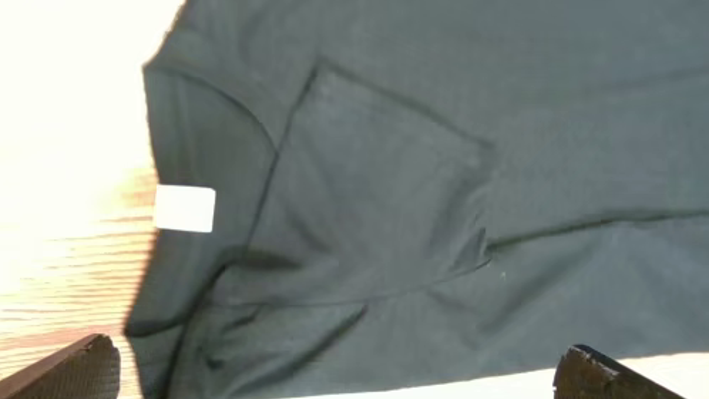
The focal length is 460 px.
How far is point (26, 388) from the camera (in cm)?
6.9
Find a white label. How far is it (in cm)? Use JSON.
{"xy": [185, 203], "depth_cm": 30.1}
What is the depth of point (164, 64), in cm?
29.1
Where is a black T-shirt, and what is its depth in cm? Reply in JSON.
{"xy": [476, 117], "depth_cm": 34.0}
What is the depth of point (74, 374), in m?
0.080
